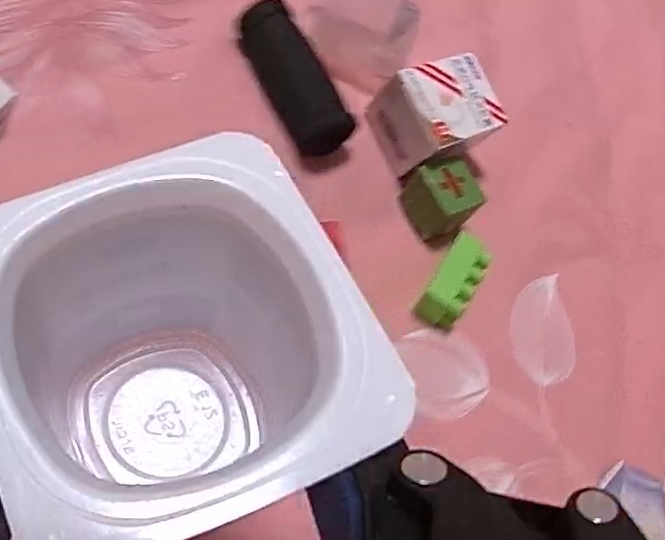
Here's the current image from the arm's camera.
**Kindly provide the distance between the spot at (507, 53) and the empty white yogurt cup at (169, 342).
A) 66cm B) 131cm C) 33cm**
C

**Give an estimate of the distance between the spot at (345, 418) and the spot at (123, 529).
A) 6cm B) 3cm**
B

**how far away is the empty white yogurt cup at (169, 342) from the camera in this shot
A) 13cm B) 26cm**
A

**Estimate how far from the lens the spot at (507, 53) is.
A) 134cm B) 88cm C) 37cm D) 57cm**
C

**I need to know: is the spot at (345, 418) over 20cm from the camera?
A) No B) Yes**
A

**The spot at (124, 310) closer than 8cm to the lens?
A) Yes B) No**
B

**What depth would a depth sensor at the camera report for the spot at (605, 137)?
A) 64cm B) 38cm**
B

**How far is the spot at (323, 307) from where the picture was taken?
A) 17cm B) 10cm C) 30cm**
B

